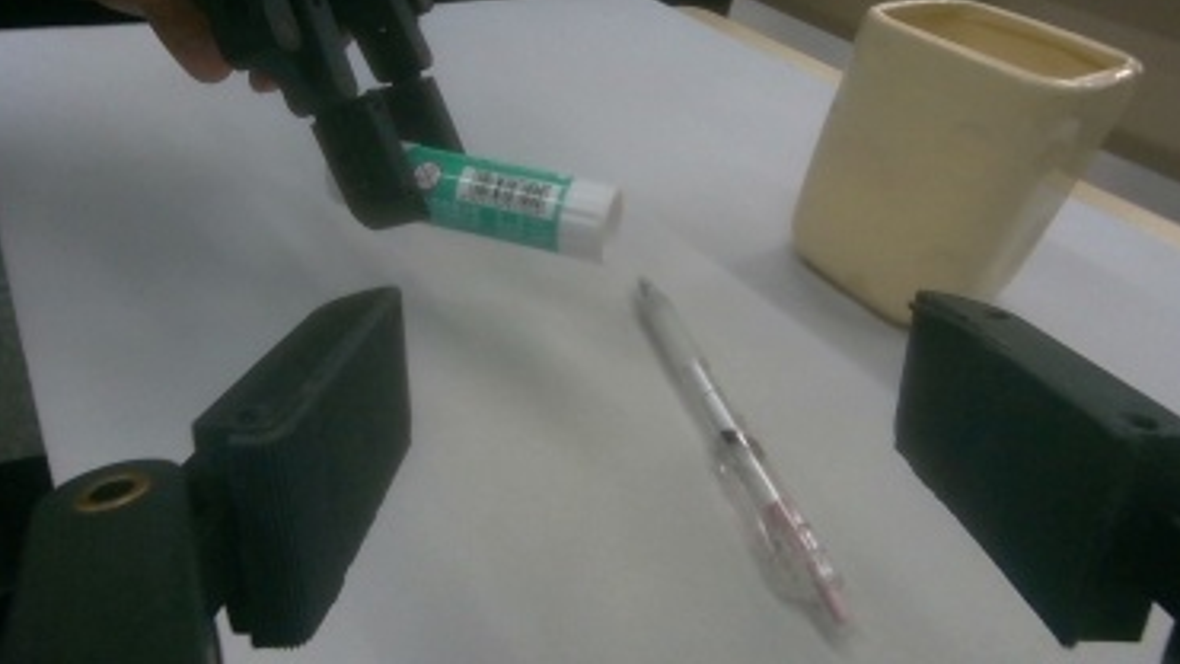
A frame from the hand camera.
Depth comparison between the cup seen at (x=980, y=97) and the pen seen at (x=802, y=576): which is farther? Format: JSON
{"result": "cup"}

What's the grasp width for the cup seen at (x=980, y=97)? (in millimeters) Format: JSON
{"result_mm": 95}

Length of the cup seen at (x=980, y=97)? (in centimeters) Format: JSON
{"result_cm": 13.8}

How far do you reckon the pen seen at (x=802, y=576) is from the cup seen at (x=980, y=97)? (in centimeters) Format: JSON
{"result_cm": 16.6}

